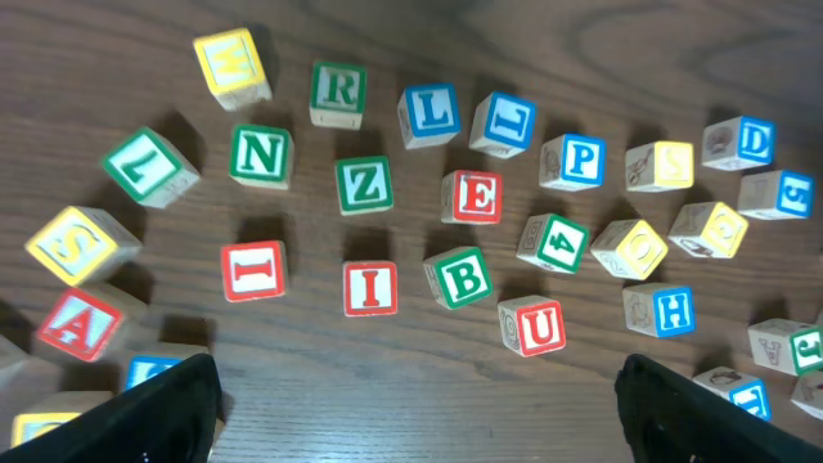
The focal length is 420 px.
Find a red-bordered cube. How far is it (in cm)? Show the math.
Pixel: (369, 277)
Edge pixels: (369, 261), (371, 315)
Apparent size = sqrt((371 - 369)**2 + (315 - 261)**2) = 54 px
Physical size ~ 3.1 cm
Depth = focal length * physical size / apparent size = 420 * 3.1 / 54 = 24.1 cm
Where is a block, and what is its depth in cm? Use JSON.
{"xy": [84, 245], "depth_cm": 21.0}
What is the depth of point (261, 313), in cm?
25.5
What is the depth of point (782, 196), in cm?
29.7
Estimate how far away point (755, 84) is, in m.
0.333
